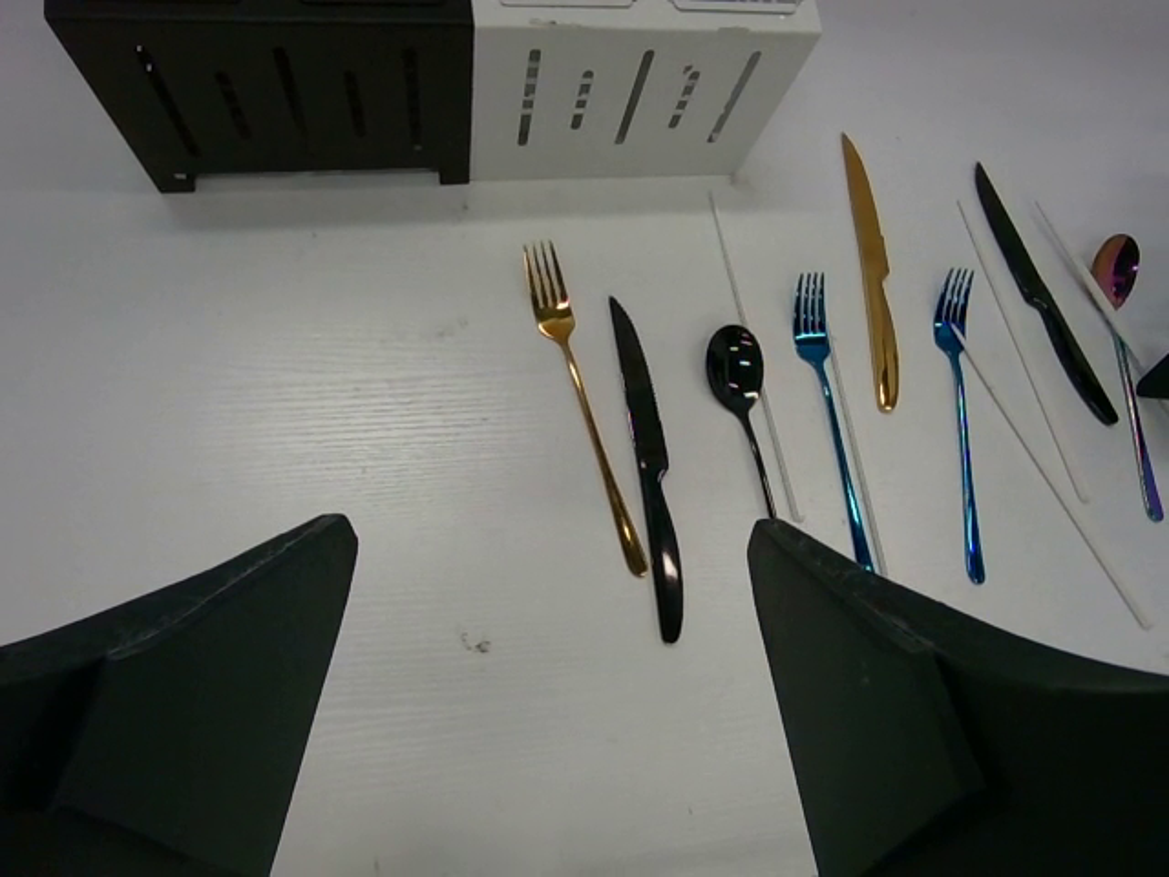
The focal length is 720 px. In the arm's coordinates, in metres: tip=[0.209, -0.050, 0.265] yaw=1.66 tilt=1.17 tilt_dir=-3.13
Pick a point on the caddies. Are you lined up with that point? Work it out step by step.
Caddies: at (276, 94)
Where the gripper would land, going straight down: (488, 607)
Gap right in the image ≈ -0.124 m
Gap up in the image ≈ 0.252 m
Image right, in the arm's axes = (cos(yaw), sin(yaw)) = (cos(1.66), sin(1.66)) = (-0.089, 0.996)
Image up, in the arm's axes = (-sin(yaw), cos(yaw)) = (-0.996, -0.089)
Move = gap right * image right + gap up * image up = -0.124 * (-0.089, 0.996) + 0.252 * (-0.996, -0.089) = (-0.240, -0.146) m
New position = tip + move = (0.209, -0.050) + (-0.240, -0.146) = (-0.031, -0.196) m
Length of the move = sqrt((-0.240)^2 + (-0.146)^2) = 0.281 m
Lined up (within 0.02 m)? 0.281 >= 0.02, so no
